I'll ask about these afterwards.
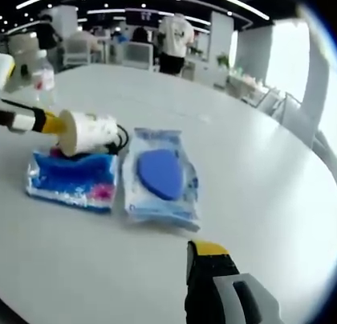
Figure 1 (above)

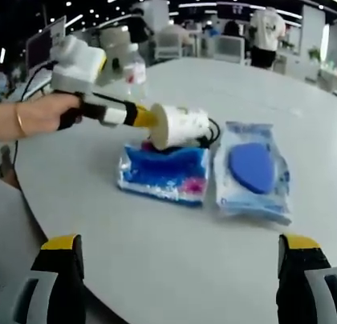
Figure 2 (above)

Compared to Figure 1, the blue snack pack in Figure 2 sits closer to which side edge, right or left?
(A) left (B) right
B
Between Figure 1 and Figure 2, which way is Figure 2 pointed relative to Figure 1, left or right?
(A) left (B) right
A
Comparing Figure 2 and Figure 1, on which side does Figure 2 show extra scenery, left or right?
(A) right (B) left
B
